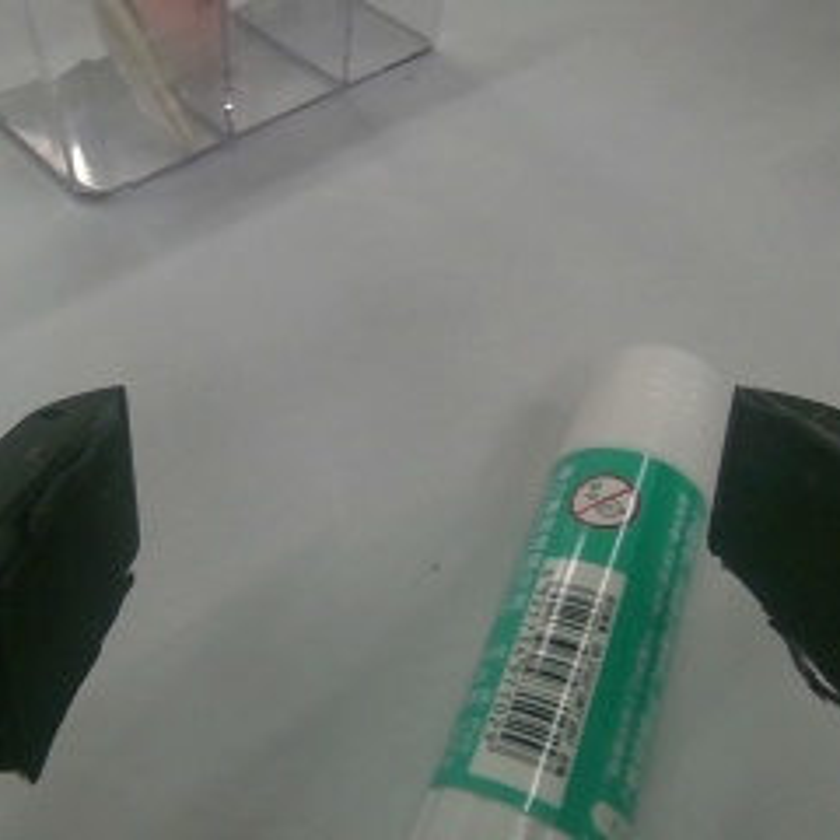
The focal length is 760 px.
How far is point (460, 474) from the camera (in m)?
0.14
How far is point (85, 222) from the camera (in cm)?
18.1
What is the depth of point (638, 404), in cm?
13.2
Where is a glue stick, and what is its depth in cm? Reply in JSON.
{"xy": [540, 768], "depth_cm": 9.2}
